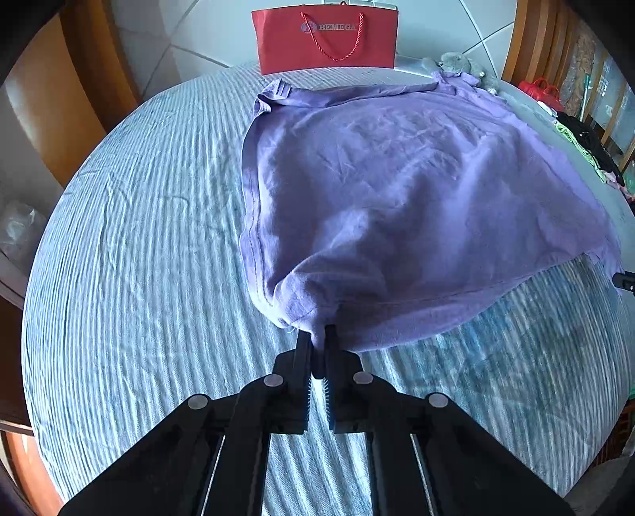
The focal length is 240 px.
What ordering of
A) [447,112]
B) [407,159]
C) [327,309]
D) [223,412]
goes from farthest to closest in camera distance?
[447,112]
[407,159]
[327,309]
[223,412]

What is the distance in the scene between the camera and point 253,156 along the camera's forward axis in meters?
0.199

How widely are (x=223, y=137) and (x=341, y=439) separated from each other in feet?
0.960

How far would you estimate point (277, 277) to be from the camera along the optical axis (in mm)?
135

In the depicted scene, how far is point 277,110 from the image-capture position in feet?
0.795

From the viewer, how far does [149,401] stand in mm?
111

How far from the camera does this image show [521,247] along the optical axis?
5.65 inches

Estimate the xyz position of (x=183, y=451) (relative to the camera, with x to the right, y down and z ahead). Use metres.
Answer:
(-0.035, 0.049, 0.044)

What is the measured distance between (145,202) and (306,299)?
19.7cm

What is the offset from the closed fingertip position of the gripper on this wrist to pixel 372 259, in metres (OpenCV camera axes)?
(0.032, -0.039, 0.006)

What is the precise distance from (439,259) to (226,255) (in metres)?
0.140

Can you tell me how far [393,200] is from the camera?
6.43 inches

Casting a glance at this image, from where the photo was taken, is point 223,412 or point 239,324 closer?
point 223,412

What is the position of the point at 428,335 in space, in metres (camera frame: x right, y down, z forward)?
(0.063, 0.037, 0.122)

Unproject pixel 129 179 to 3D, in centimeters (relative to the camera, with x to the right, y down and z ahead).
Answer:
(-22.3, -10.7, 21.7)

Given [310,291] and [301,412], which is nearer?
[301,412]

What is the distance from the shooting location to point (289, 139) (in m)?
0.208

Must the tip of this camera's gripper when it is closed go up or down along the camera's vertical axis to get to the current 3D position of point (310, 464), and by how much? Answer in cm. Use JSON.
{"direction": "down", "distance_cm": 6.7}

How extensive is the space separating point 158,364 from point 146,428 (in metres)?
0.047

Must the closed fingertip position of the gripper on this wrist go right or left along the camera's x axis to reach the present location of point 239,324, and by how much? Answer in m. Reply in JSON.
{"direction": "left", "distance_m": 0.044}

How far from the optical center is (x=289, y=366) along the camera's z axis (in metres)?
0.086

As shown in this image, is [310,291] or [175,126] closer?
[310,291]

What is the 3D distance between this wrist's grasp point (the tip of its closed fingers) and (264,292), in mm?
35

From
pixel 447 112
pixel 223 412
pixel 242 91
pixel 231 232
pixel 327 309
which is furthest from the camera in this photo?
pixel 242 91

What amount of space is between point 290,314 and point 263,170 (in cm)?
12.4

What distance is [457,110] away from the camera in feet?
0.838

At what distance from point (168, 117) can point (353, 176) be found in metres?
0.344
